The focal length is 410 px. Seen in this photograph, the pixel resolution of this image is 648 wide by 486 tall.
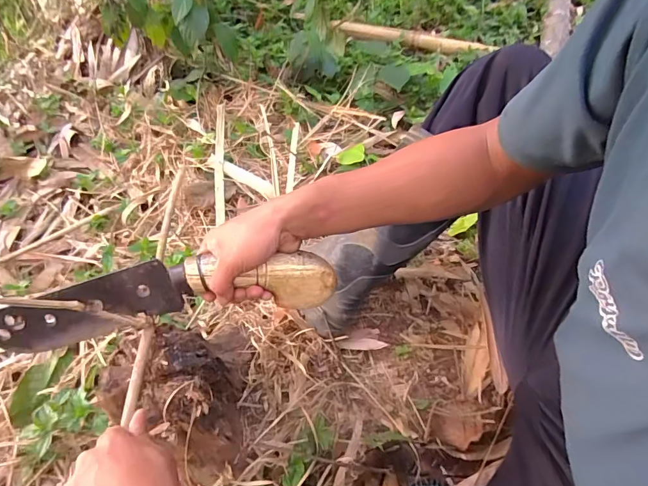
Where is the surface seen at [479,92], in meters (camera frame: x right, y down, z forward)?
(0.208, -0.203, 0.572)

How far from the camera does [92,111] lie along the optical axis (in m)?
1.176

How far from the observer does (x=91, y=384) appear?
65.6cm

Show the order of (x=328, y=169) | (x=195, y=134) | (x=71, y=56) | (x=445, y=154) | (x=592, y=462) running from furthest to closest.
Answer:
(x=71, y=56) > (x=195, y=134) > (x=328, y=169) > (x=445, y=154) > (x=592, y=462)

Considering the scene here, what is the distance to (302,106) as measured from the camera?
1.083 metres

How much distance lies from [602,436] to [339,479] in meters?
0.361

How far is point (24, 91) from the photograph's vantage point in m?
1.290

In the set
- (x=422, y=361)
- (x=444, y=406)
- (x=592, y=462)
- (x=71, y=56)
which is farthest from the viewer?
(x=71, y=56)

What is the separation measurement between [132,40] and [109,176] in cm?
51.6

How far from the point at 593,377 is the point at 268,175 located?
0.823 m

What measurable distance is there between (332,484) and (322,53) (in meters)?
1.104

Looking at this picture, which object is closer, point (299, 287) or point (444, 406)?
point (299, 287)

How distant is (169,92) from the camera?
1126 mm

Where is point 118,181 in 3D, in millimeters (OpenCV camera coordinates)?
(-520, -155, 1004)

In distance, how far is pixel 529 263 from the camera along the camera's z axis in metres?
0.537

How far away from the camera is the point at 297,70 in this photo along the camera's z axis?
1.214 metres

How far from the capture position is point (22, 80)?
1328mm

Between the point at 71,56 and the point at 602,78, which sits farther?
the point at 71,56

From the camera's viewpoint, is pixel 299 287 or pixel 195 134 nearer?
pixel 299 287

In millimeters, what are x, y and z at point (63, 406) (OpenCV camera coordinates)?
(-401, 252, 602)

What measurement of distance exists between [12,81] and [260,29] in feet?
2.850

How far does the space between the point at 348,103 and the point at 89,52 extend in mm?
932

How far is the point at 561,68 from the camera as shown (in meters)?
0.326
